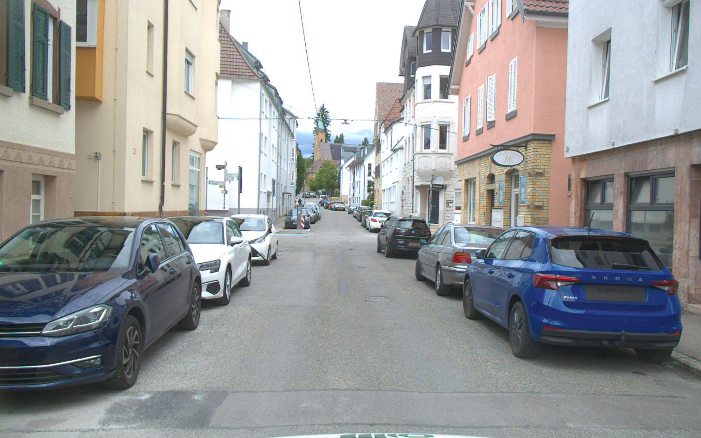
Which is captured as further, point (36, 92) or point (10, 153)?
point (36, 92)

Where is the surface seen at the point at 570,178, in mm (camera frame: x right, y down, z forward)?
(6266, -1031, 17250)

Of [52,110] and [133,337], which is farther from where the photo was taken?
[52,110]

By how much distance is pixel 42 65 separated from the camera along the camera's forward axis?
1113 centimetres

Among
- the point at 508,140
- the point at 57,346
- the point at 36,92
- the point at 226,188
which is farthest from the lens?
the point at 226,188

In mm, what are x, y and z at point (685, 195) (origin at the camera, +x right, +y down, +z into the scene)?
(5552, -317, 9950)

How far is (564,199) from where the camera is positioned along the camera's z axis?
1766 cm

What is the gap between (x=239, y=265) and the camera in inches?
433

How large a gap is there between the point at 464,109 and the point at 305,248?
9.45 m

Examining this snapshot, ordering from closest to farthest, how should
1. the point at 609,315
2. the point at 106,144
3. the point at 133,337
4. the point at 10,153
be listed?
1. the point at 133,337
2. the point at 609,315
3. the point at 10,153
4. the point at 106,144

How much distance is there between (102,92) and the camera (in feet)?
50.3

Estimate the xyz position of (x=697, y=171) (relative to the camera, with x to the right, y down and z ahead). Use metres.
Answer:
(5.63, -0.69, 9.73)

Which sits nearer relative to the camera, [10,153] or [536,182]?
[10,153]

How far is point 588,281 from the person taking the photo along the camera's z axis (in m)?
6.13

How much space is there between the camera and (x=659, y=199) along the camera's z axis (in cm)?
1097

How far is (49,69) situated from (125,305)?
8.28 meters

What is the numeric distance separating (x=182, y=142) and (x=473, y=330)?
15445mm

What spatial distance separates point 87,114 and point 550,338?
44.2 feet

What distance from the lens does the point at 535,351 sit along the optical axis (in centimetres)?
644

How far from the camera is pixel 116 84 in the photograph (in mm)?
15454

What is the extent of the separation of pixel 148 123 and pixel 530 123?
11.4m

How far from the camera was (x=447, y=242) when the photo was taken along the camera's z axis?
39.7 ft

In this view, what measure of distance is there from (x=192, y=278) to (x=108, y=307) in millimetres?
2630
